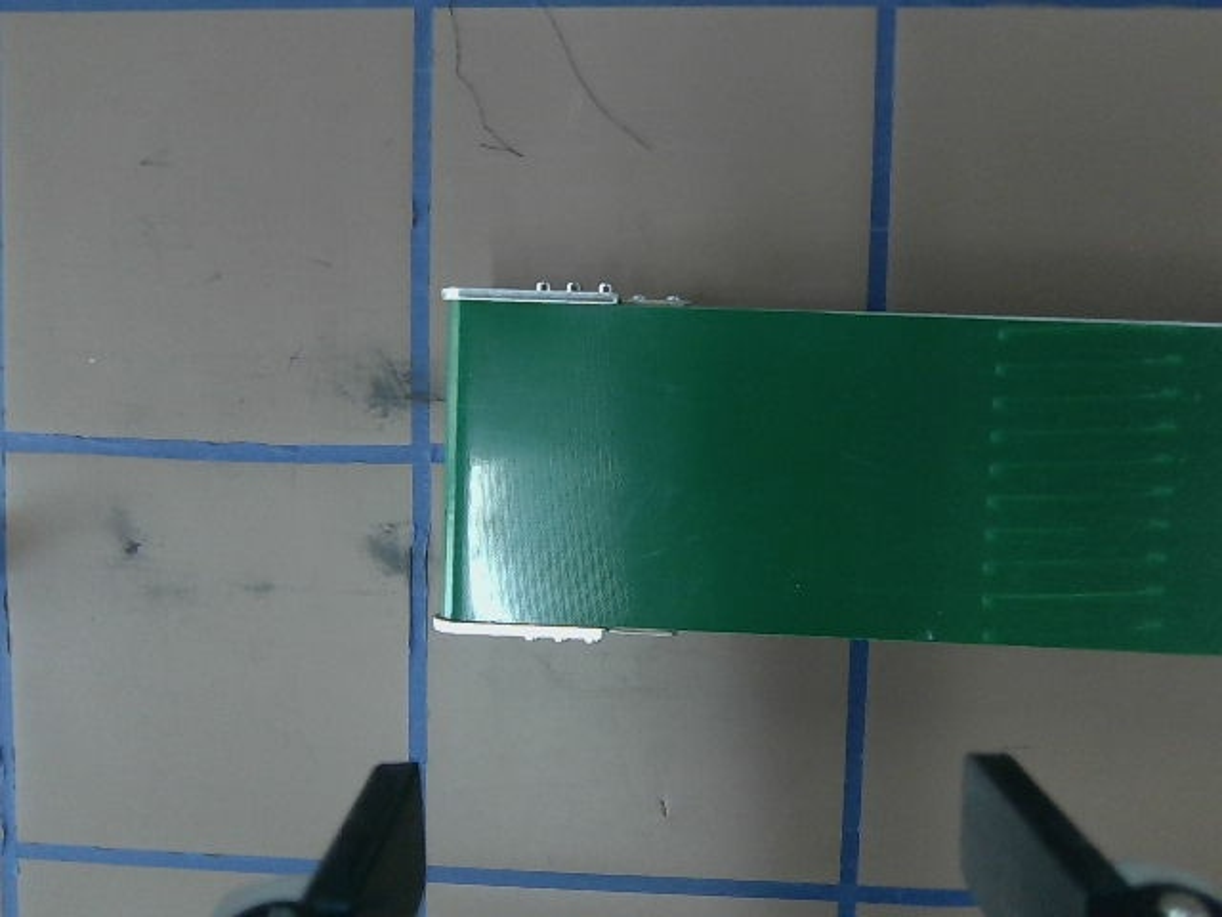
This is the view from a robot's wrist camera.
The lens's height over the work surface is 47 cm.
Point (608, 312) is 7 cm above the work surface.
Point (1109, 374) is 7 cm above the work surface.
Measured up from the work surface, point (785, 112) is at 0 cm.
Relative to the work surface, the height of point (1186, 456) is 7 cm.
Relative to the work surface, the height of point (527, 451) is 7 cm.
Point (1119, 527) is 7 cm above the work surface.
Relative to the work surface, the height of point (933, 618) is 7 cm.
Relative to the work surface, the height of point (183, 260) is 0 cm.
